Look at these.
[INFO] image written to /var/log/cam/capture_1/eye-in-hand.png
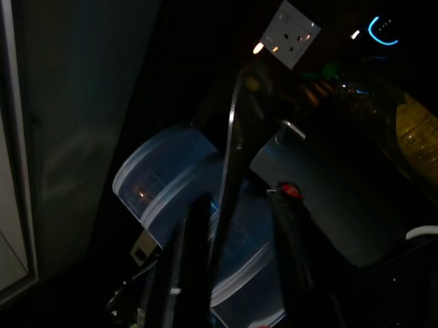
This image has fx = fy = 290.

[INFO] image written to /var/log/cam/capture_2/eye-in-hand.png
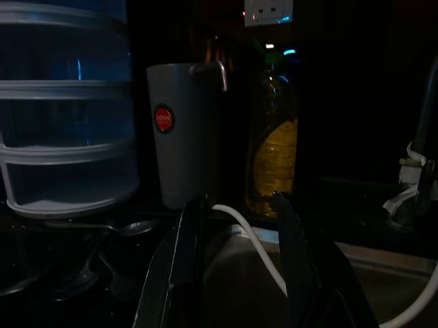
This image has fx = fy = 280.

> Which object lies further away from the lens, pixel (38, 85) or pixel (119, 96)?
pixel (119, 96)
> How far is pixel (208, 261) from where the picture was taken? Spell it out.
thirty-eight centimetres
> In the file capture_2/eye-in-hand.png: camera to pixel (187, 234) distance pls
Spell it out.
eight centimetres
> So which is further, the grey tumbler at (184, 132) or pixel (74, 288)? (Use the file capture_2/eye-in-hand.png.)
the grey tumbler at (184, 132)
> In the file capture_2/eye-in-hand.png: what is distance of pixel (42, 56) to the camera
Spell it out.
fifty centimetres
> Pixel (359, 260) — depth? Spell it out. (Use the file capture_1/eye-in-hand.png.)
forty-three centimetres
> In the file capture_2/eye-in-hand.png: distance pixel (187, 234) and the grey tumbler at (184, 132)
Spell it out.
thirty-five centimetres
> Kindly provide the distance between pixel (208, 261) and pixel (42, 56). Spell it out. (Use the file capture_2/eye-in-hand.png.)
forty-seven centimetres
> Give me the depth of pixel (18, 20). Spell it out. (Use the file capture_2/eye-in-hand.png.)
thirty-seven centimetres
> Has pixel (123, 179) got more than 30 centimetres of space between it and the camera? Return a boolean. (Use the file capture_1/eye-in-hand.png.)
true
